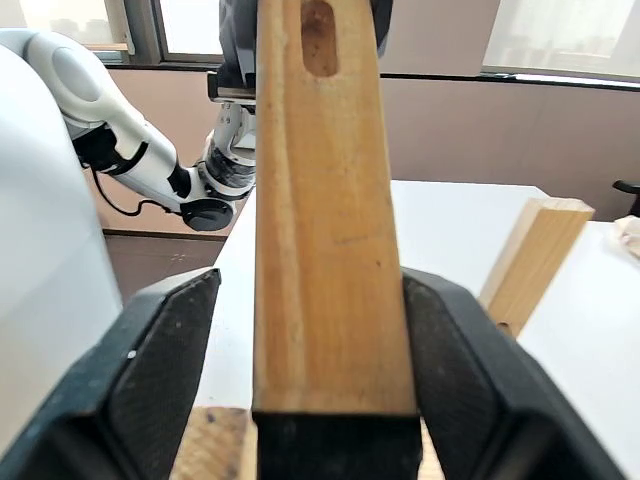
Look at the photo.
Query: What's nearer the camera in this picture, the point at x=602, y=369 or the point at x=348, y=267?
Result: The point at x=348, y=267.
Query: What's nearer the camera in this picture, the point at x=317, y=149 or the point at x=73, y=101?
Result: The point at x=317, y=149.
Query: What's nearer the camera in this picture, the point at x=339, y=295 or the point at x=616, y=415?
Result: The point at x=339, y=295.
Query: Report the depth value at the point at x=604, y=416. (in cm)
Result: 31.4cm.
